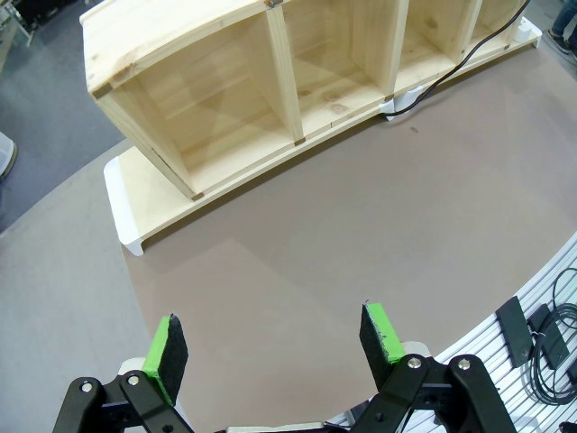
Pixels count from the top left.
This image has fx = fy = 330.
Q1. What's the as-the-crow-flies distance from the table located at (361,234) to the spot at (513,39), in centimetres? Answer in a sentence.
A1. The direct distance between the table located at (361,234) and the spot at (513,39) works out to 63.8 cm.

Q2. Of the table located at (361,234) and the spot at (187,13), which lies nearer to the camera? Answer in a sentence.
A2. Measured from the camera, the closer of the table located at (361,234) and the spot at (187,13) is the spot at (187,13).

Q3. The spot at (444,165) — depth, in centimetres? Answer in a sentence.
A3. From where the picture was taken, the spot at (444,165) is about 54.6 cm away.

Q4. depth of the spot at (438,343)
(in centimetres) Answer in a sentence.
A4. From the lens, the spot at (438,343) is about 45.2 cm away.

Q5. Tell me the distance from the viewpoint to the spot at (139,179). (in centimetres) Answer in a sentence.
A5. The camera is separated from the spot at (139,179) by 55.3 cm.

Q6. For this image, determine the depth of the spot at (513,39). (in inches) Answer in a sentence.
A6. From the viewpoint of this photo, the spot at (513,39) is 22.5 in away.

